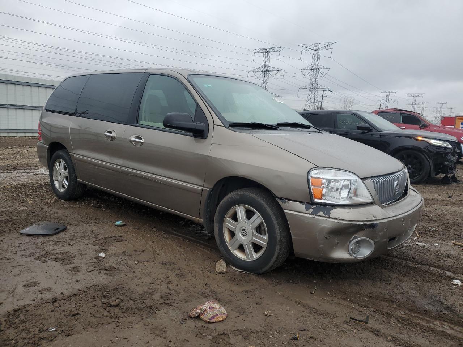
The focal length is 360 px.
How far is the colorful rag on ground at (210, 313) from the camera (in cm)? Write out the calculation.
Endpoints: (191, 309), (225, 318)
Physical span ≈ 24.7 cm
Span in pixels = √((225 − 191)² + (318 − 309)²) = 35 px
Distance = focal length × physical span ÷ span in pixels = 360 × 24.7 ÷ 35 = 254.1 cm
